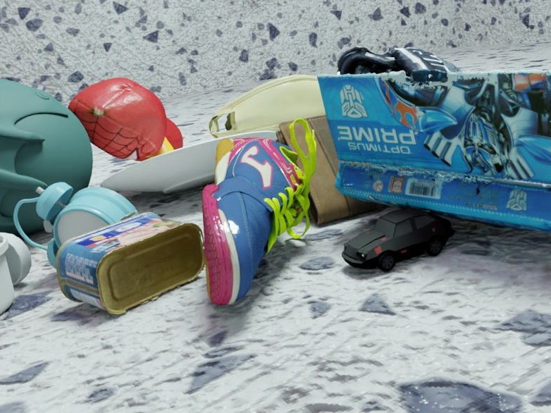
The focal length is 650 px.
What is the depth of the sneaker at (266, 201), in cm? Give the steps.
Edge pixels: (235, 139), (235, 302)
Physical size parallel to the image plane: about 13.3 cm
Apparent size = 302 - 139 = 163 px
Depth = focal length * physical size / apparent size = 650 * 13.3 / 163 = 53.0 cm
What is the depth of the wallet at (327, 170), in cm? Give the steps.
Edge pixels: (308, 118), (349, 218)
Physical size parallel to the image plane: about 11.1 cm
Apparent size = sqrt((349 - 308)^2 + (218 - 118)^2) = 108 px
Depth = focal length * physical size / apparent size = 650 * 11.1 / 108 = 66.8 cm
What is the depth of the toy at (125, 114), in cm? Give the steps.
Edge pixels: (99, 81), (149, 157)
Physical size parallel to the image plane: about 12.3 cm
Apparent size = sqrt((149 - 99)^2 + (157 - 81)^2) = 91 px
Depth = focal length * physical size / apparent size = 650 * 12.3 / 91 = 87.9 cm
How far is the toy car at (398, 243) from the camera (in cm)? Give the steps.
Edge pixels: (342, 257), (449, 221)
Physical size parallel to the image plane: about 9.0 cm
Apparent size = sqrt((449 - 342)^2 + (257 - 221)^2) = 113 px
Depth = focal length * physical size / apparent size = 650 * 9.0 / 113 = 51.8 cm
